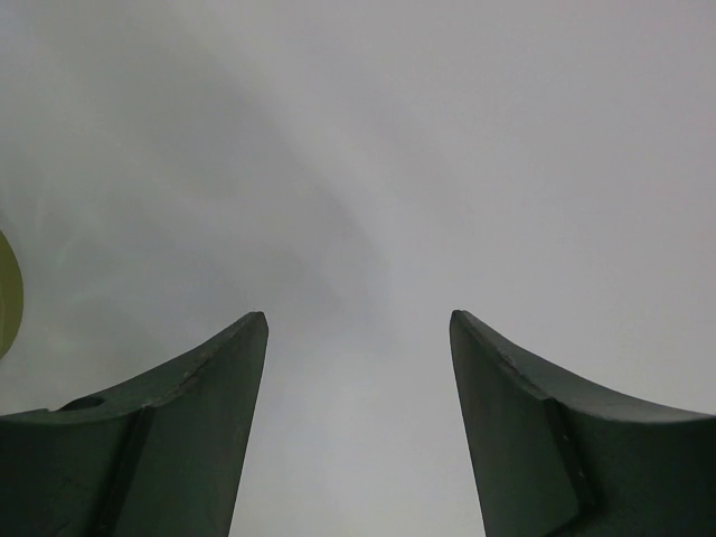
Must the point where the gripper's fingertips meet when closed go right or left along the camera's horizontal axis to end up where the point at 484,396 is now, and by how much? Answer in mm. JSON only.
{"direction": "right", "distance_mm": 33}

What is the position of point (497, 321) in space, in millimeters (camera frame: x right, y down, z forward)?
(74, 29, 239)

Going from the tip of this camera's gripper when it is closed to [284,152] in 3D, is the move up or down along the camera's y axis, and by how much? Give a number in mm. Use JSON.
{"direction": "up", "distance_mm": 74}

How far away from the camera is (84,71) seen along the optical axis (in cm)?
19.5

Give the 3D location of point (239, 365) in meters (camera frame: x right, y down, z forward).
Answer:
(-0.033, 0.026, 0.118)

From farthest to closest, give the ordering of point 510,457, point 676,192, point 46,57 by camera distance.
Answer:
point 676,192 → point 46,57 → point 510,457

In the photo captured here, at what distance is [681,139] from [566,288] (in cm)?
10.3

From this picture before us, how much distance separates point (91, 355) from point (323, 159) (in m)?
0.149

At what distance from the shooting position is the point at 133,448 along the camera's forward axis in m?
0.064

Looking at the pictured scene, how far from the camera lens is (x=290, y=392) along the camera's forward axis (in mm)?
227

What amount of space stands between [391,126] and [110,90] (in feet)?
0.429

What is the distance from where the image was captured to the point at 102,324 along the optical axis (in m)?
0.210

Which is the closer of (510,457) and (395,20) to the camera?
(510,457)

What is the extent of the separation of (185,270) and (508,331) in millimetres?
172

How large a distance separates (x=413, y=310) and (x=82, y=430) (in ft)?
0.618

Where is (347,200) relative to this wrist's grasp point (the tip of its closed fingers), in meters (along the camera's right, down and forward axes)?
(-0.006, -0.052, 0.070)

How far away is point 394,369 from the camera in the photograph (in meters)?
0.234

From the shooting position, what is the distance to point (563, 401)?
0.074 metres

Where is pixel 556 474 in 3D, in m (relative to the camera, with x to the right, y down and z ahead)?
(0.032, 0.034, 0.070)

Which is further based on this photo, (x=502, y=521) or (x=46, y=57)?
(x=46, y=57)

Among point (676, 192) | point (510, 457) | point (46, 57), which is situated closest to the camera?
point (510, 457)

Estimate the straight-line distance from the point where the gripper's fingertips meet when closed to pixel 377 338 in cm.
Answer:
8.4

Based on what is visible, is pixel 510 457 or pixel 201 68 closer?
pixel 510 457

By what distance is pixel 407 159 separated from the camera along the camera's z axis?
221 mm

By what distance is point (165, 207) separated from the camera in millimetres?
207

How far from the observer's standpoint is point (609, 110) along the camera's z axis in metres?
0.232

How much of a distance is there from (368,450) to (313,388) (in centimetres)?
4.7
